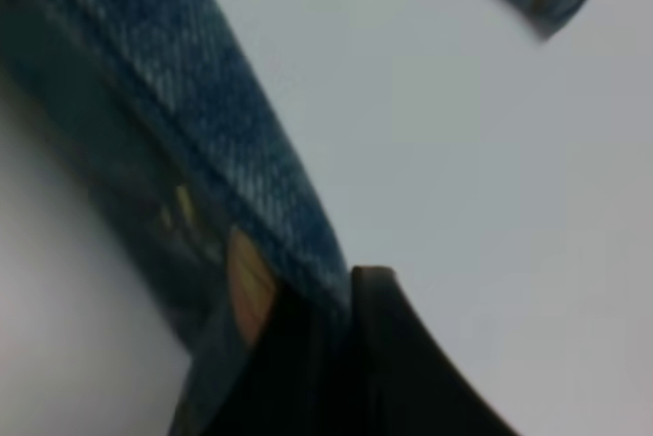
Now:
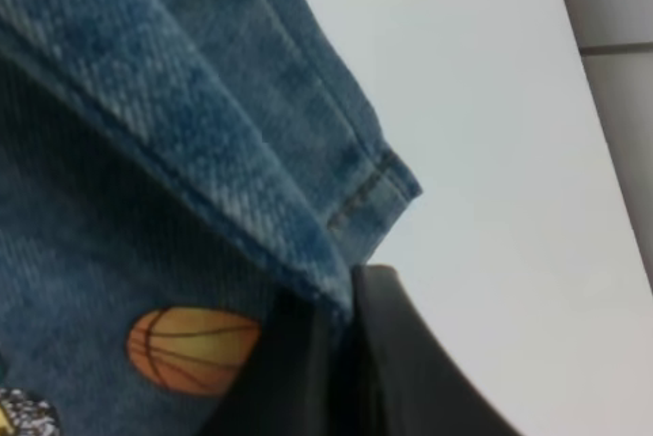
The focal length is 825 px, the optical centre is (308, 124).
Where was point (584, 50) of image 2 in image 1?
out of view
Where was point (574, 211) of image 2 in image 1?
out of view
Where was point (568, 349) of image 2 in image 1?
out of view
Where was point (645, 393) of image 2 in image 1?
out of view
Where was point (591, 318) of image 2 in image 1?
out of view
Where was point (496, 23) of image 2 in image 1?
out of view
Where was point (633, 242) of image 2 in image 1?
out of view
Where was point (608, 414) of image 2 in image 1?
out of view
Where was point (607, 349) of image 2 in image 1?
out of view
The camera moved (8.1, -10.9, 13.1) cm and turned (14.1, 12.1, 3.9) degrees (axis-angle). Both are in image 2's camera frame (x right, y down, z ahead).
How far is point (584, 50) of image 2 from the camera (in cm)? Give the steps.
Same point in image 1: out of view, so can't triangulate
Estimated depth ≈ 32.4 cm
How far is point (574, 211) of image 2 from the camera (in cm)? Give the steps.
Same point in image 1: out of view, so can't triangulate
Estimated depth ≈ 31.7 cm
